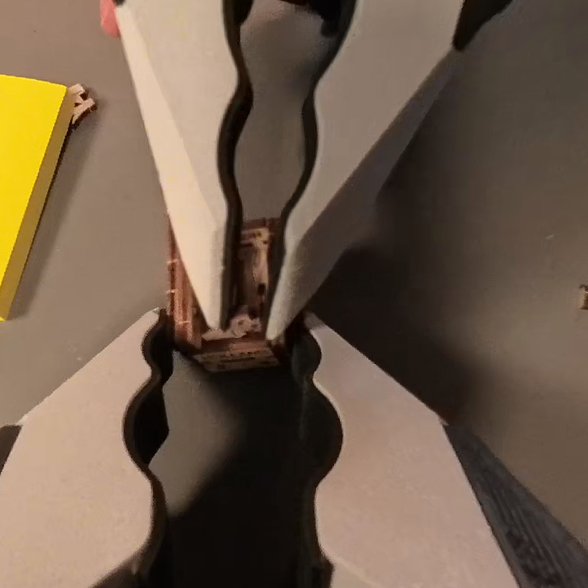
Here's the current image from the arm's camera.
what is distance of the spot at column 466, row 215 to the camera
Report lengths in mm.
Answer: 177 millimeters.
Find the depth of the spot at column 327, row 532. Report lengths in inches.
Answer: 2.8 inches.
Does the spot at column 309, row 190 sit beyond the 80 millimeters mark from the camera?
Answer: Yes.
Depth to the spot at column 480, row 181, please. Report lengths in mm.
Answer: 182 millimeters.
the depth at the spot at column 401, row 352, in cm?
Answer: 15.5 centimeters.
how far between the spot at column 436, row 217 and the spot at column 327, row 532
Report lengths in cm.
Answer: 12.4 centimeters.
